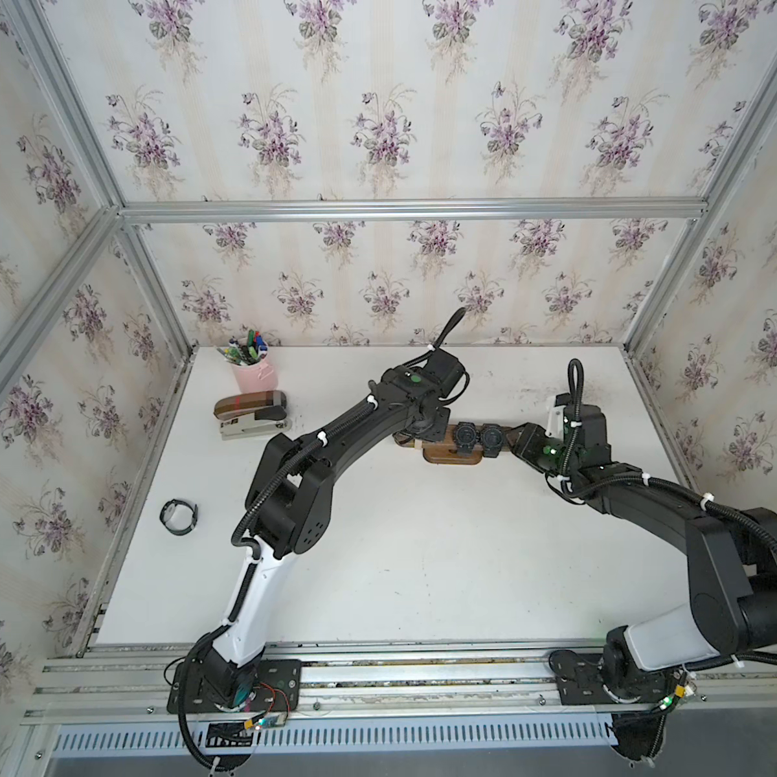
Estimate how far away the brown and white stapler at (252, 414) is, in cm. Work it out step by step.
Physical span ≈ 15.4 cm
Opposite edges: (218, 420), (286, 409)
Span in pixels = √((286 − 218)² + (420 − 409)²) = 69 px
Focal length ≈ 470 px
Depth = focal length × physical span ÷ span in pixels = 470 × 15.4 ÷ 69 = 104.9 cm
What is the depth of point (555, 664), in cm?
75.2
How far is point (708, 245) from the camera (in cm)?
99.7
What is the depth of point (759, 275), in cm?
86.7
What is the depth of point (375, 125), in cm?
87.3
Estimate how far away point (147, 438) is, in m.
1.086
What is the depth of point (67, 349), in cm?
85.9
